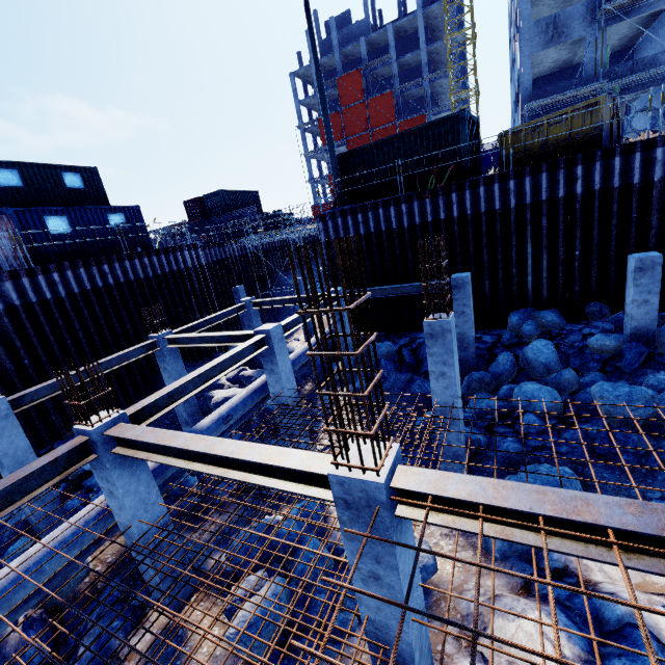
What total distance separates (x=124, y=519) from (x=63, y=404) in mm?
9962

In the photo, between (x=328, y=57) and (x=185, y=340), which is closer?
(x=185, y=340)

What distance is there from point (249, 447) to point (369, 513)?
1813 millimetres

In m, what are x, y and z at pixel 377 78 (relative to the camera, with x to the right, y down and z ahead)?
(6.81, -38.27, 50.09)

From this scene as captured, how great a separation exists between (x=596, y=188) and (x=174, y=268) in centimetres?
1875

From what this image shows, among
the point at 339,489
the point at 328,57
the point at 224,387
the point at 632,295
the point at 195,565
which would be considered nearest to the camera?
the point at 339,489

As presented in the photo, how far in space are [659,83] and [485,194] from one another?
18.9m

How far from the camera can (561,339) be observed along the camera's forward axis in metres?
11.9

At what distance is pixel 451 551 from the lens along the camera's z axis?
735 centimetres

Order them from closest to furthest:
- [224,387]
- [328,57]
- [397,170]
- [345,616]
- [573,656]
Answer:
[573,656] → [345,616] → [397,170] → [224,387] → [328,57]

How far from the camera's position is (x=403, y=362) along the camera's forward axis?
1432 centimetres

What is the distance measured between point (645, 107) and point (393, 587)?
25.9m

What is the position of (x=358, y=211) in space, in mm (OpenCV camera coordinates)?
(1182, -5398, 14828)

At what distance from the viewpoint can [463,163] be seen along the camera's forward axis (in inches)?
527

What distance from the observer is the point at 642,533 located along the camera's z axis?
7.87ft

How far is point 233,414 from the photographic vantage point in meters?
11.0

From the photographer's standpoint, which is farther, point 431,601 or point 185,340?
point 185,340

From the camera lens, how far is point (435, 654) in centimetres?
513

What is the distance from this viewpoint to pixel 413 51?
4784cm

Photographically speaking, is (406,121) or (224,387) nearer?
(224,387)

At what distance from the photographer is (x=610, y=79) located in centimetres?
2109

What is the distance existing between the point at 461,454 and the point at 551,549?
19.4 feet

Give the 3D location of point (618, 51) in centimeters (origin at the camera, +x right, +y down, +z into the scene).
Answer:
(2230, -2190, 2591)
